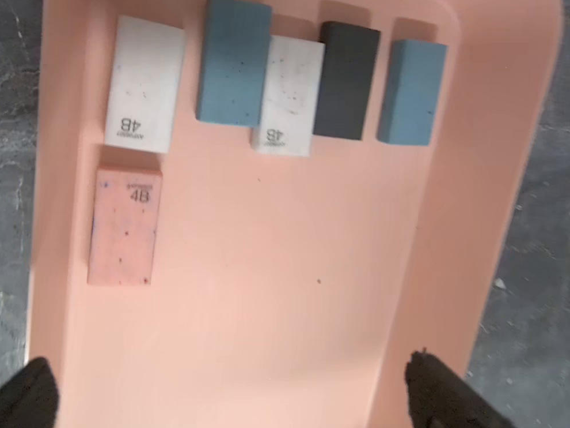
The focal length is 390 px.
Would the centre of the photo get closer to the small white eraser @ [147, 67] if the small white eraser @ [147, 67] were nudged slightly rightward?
Yes.
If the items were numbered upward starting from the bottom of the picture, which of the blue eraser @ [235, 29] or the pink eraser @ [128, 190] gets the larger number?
The blue eraser.
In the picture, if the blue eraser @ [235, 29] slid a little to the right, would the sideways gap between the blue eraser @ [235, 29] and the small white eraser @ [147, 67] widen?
Yes.
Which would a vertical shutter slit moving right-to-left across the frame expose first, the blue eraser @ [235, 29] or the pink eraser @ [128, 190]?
The blue eraser.
